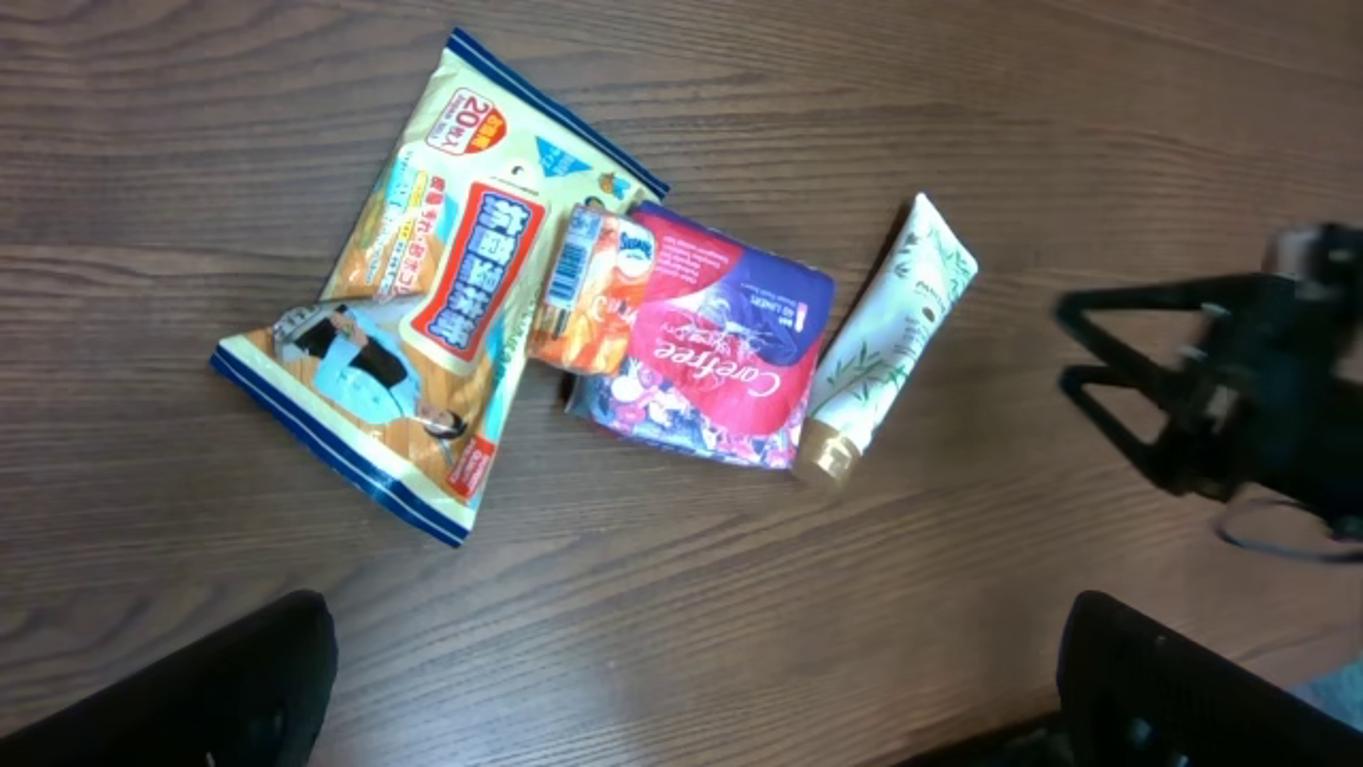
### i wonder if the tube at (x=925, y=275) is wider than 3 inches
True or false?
false

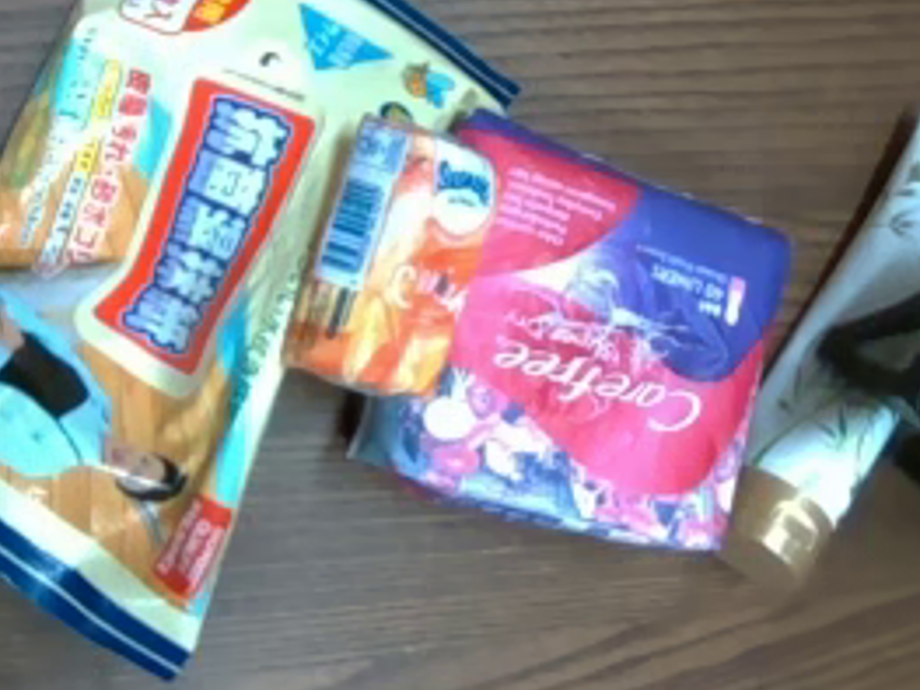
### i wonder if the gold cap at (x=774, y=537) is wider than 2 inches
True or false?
false

